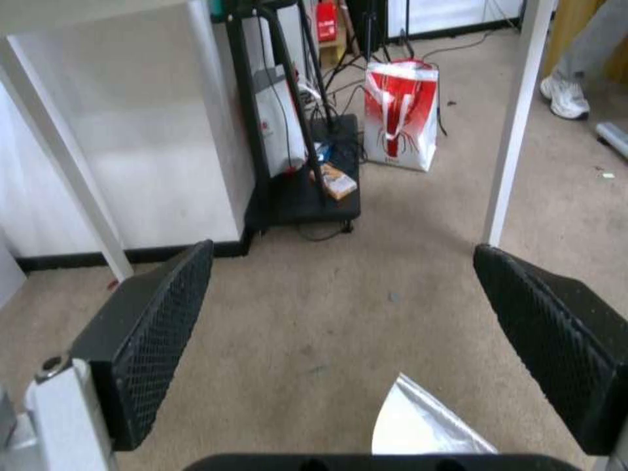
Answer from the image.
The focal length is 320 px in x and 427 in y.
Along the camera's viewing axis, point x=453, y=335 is 31 inches out.
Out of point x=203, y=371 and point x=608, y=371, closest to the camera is point x=608, y=371.
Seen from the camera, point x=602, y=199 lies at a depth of 41 inches.
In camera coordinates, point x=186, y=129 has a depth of 36 inches.
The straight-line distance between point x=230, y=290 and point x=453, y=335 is 26 inches.
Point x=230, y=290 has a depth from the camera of 40 inches.
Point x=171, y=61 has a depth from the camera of 33 inches.
